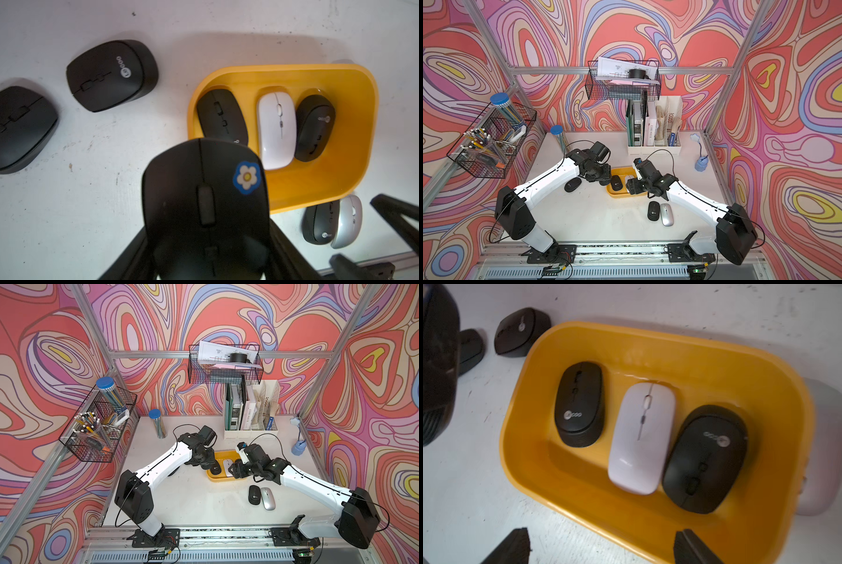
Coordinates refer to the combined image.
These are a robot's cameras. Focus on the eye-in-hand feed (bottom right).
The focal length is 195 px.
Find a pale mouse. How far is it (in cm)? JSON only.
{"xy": [824, 448], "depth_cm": 17.8}
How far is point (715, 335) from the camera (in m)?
0.221
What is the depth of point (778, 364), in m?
0.144
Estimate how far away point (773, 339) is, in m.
0.204
